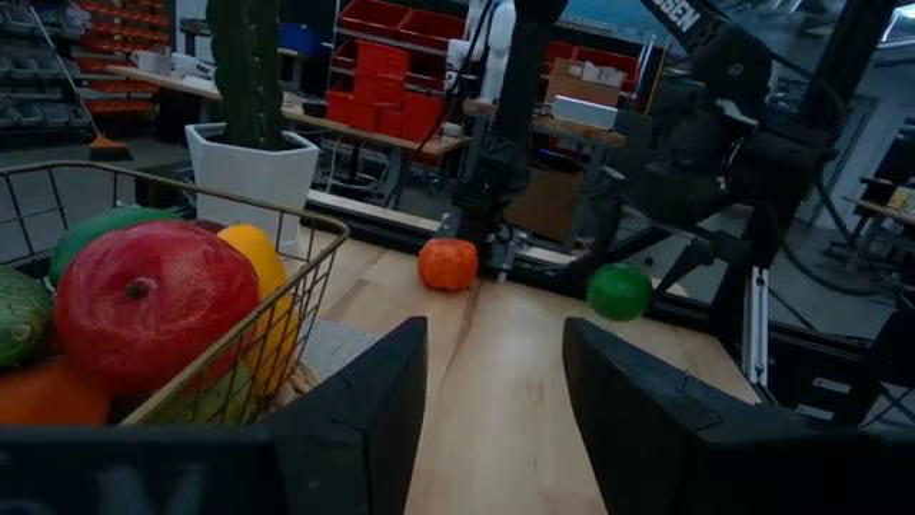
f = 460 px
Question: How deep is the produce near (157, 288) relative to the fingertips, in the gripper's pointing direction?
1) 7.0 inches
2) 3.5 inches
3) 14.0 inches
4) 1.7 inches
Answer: 2) 3.5 inches

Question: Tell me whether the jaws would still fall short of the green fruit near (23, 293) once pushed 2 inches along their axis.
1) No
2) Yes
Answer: 2) Yes

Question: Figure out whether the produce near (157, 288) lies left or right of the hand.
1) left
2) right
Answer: 1) left

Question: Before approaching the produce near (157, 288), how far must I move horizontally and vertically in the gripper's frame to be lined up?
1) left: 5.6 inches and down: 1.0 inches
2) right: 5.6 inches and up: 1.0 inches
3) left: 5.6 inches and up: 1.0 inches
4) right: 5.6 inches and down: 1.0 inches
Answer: 1) left: 5.6 inches and down: 1.0 inches

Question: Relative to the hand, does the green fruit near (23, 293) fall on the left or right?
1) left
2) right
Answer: 1) left

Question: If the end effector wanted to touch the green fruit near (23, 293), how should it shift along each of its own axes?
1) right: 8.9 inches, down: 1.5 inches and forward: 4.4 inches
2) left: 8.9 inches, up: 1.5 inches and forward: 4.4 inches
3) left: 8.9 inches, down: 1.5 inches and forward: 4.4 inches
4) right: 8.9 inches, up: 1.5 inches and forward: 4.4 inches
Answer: 3) left: 8.9 inches, down: 1.5 inches and forward: 4.4 inches

